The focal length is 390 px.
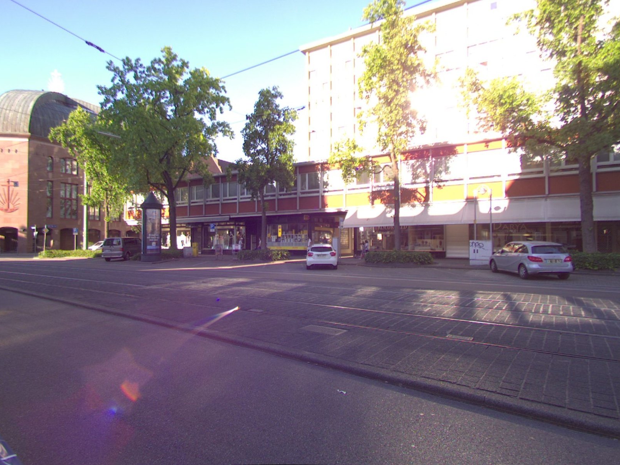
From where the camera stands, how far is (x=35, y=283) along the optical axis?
1272 cm

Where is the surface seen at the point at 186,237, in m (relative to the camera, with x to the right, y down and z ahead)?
(-16.75, 0.72, 51.34)

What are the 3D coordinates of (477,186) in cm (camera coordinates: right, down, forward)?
(1098, -291, 2634)

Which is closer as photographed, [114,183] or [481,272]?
[481,272]

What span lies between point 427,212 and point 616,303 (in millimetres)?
18959

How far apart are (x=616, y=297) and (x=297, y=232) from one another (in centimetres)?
3247

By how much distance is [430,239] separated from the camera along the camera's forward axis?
35.5 metres

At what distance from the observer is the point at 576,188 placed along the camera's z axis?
77.2 ft

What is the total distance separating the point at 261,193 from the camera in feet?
99.5

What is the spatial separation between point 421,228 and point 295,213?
10.7m

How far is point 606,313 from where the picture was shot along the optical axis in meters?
7.69

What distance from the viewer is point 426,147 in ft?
90.7

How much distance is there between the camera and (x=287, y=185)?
3017 cm

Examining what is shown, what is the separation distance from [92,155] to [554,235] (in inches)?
1719

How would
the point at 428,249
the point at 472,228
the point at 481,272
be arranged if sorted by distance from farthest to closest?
the point at 428,249 → the point at 472,228 → the point at 481,272

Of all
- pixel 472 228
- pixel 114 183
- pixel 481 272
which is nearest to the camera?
pixel 481 272

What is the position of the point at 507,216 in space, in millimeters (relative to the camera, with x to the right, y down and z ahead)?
(12089, -971, 24629)

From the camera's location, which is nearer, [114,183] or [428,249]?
[428,249]

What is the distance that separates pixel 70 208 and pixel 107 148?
3139cm

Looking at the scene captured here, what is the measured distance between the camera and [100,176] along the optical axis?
39.7 m

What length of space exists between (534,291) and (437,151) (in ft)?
55.8

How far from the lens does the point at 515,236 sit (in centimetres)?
2765

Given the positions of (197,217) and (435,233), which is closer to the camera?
(435,233)
